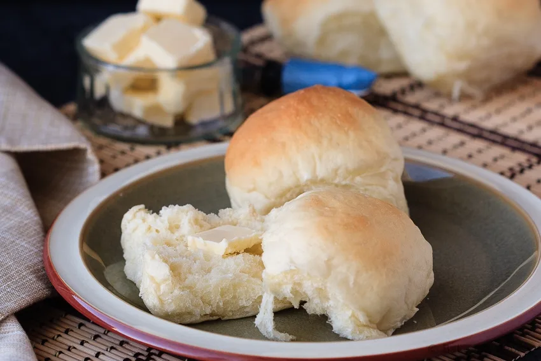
the soft bread interior at pixel x=188, y=268 z distance from camera: 36.8 centimeters
the blurred bread roll at pixel x=313, y=150 depth from viewpoint: 40.0 centimeters
distance from camera to the glass bowl at pixel x=165, y=112: 51.3 centimeters
the blue handle vs pixel x=31, y=223 farther: the blue handle
range to the butter cube at pixel x=177, y=44: 50.3 centimeters
pixel x=116, y=94 compared to pixel x=449, y=239, nearer: pixel x=449, y=239
estimated depth of pixel x=58, y=182: 46.5 centimeters
